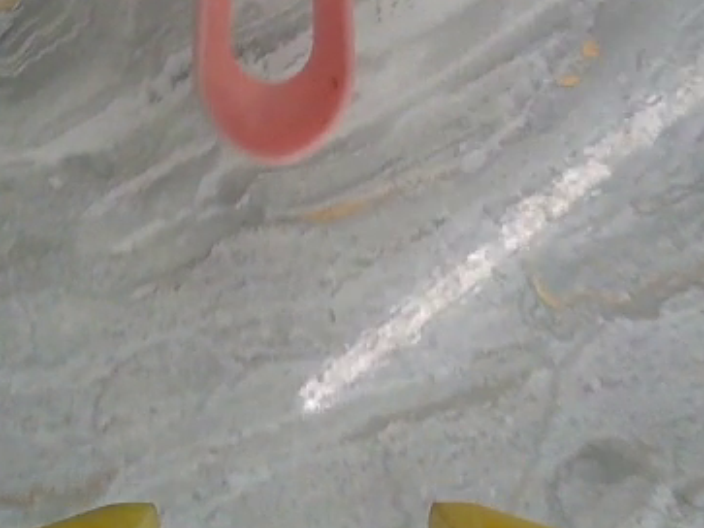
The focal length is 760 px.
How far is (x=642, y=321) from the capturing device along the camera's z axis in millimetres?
190

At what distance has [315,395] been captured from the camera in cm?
18.2

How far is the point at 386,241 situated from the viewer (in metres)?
0.17

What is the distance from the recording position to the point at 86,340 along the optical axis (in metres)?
0.17

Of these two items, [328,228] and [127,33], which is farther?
[328,228]

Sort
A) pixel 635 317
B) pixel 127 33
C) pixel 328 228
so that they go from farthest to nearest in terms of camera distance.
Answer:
pixel 635 317 → pixel 328 228 → pixel 127 33

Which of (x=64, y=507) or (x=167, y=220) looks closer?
(x=167, y=220)

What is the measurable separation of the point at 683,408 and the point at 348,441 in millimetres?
86

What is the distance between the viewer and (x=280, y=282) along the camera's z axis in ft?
0.56

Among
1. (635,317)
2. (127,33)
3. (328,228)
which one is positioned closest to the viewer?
(127,33)

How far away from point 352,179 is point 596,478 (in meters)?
0.10

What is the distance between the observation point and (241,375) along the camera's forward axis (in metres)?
0.18

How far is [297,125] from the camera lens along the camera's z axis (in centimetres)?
11.2

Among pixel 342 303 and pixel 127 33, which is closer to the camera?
pixel 127 33

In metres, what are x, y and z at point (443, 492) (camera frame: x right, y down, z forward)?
(0.023, 0.058, 0.198)

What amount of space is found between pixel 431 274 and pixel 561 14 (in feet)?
0.20

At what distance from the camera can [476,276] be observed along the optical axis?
17.8cm

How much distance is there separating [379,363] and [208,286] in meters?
0.04

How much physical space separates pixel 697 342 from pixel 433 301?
0.07 metres

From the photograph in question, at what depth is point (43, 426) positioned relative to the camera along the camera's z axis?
174 mm

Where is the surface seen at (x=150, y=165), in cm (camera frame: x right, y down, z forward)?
(-4.2, -2.1, 15.7)

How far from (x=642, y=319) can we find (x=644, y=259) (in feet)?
0.05

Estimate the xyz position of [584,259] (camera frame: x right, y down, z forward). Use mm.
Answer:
(53, -1, 181)
